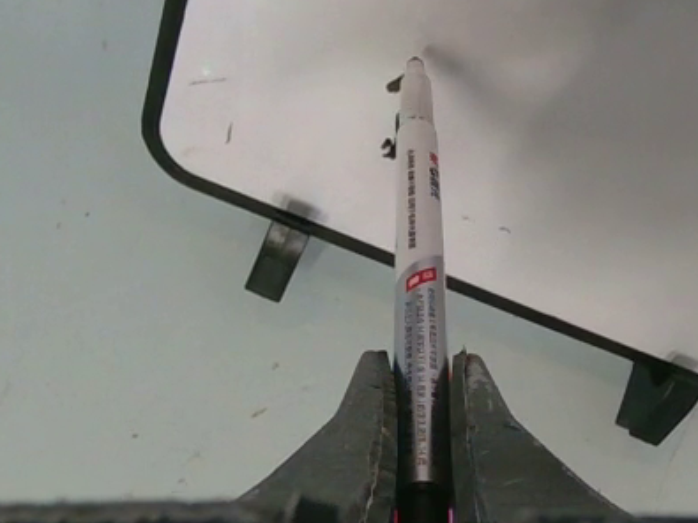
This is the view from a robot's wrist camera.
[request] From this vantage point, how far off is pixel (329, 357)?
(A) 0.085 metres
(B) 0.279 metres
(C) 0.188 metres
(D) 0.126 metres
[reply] B
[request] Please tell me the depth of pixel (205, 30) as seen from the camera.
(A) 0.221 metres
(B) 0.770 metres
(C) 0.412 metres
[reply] A
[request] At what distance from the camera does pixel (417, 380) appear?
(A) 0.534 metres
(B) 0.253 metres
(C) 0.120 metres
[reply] C
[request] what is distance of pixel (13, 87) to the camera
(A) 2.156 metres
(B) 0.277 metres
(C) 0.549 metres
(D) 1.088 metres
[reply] B
